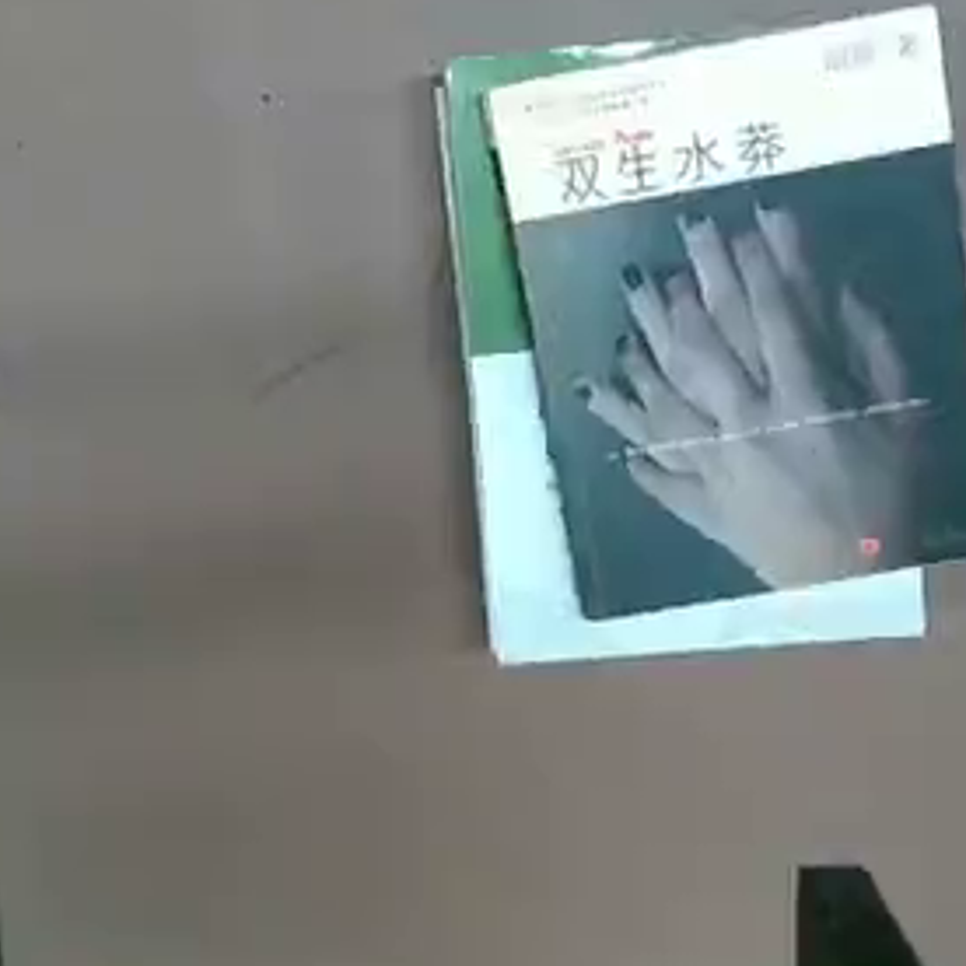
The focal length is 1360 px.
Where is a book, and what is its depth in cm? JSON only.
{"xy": [740, 204], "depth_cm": 50.3}
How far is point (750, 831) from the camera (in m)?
0.604
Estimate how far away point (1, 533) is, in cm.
57.9
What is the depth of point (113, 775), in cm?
59.8
